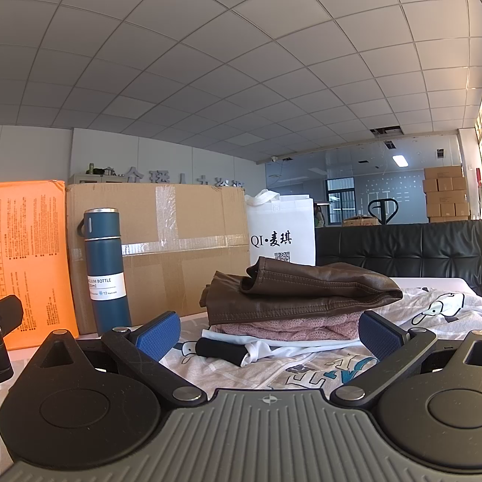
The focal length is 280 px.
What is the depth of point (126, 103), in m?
2.742
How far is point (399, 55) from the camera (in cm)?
205.1
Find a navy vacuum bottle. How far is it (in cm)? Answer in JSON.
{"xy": [101, 225], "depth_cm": 37.2}
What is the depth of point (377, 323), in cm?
10.2
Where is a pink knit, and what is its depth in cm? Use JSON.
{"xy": [342, 327], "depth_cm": 32.5}
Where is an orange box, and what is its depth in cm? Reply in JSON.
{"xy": [36, 211], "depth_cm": 34.4}
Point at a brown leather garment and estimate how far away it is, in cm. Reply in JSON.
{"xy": [280, 290], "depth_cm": 31.5}
